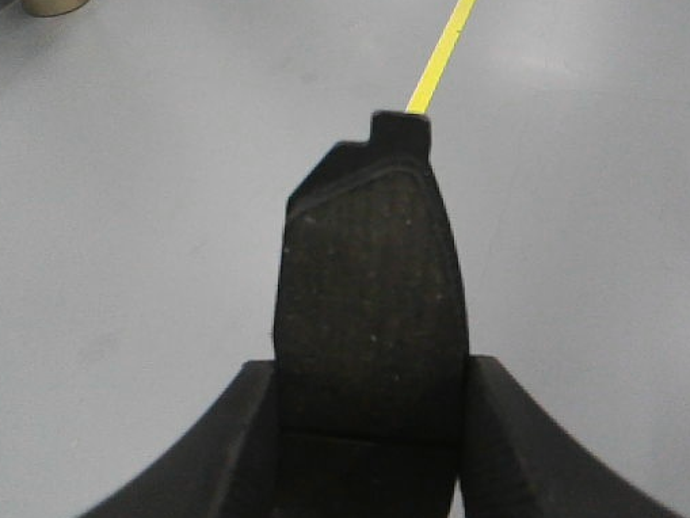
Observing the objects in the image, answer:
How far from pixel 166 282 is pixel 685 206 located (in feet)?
3.943

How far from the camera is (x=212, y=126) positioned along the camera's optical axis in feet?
6.230

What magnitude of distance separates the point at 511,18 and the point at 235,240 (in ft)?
4.189

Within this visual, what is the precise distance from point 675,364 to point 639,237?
1.100 ft

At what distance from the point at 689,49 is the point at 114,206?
5.652 ft

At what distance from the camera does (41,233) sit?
164.5cm

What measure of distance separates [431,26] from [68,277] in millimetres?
1387

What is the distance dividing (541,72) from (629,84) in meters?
0.250

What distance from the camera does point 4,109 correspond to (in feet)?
6.704

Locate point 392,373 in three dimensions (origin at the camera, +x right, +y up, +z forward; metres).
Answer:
(0.009, -0.021, 0.124)

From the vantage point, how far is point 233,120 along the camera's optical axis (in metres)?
1.916

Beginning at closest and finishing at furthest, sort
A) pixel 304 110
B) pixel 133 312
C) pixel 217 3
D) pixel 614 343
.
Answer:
pixel 614 343 < pixel 133 312 < pixel 304 110 < pixel 217 3

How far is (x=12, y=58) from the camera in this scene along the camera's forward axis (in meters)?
2.258

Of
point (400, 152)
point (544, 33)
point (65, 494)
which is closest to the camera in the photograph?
point (400, 152)

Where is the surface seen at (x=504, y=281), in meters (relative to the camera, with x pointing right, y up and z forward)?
(0.344, -0.048, 1.421)

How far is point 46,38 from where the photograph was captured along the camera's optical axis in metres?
2.340

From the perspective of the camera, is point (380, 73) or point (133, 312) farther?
point (380, 73)

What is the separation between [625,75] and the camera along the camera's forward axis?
1.919 meters

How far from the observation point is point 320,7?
2.353 metres

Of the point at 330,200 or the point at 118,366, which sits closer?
the point at 330,200

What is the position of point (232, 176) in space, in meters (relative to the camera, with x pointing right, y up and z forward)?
(-0.291, 0.214, 1.738)

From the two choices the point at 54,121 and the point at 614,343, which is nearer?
the point at 614,343

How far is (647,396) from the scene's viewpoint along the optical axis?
120.8cm
